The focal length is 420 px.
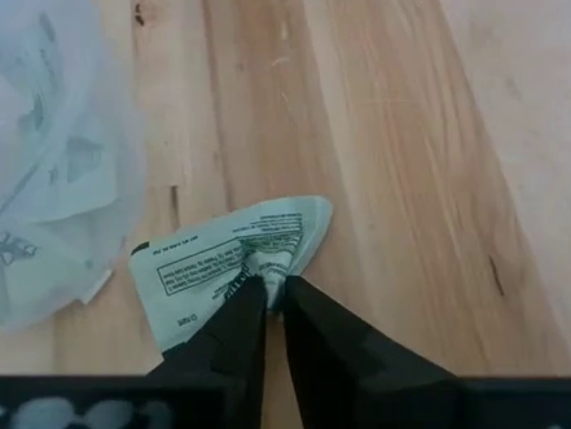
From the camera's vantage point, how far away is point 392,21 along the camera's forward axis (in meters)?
0.14

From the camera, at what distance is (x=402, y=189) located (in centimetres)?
12.1

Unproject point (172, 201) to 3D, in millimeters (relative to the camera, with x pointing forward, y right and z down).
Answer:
(116, -32, -4)

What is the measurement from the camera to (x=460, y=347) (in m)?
0.11

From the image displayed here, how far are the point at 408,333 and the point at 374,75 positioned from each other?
0.256 ft

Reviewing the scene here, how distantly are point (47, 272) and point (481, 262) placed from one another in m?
0.11

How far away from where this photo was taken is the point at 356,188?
122 millimetres

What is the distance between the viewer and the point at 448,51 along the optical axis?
138 mm

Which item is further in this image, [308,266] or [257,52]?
[257,52]

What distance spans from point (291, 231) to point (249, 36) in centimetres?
7.0

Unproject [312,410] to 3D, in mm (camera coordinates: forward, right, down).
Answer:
(81, 5, 38)

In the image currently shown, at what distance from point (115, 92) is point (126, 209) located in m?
0.04

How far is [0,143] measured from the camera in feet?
0.36

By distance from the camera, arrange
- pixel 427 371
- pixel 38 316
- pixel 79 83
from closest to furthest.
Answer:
pixel 427 371 → pixel 38 316 → pixel 79 83

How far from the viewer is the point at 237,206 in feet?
0.39

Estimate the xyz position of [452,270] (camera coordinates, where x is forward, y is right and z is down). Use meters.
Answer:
(0.114, 0.043, 0.015)

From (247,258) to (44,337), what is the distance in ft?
0.19

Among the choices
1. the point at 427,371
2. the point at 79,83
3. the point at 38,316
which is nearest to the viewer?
the point at 427,371

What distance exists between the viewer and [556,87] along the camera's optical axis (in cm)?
13.1

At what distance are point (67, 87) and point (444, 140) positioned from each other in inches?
4.42

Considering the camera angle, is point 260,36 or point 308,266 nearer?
point 308,266

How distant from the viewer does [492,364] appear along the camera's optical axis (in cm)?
10.6
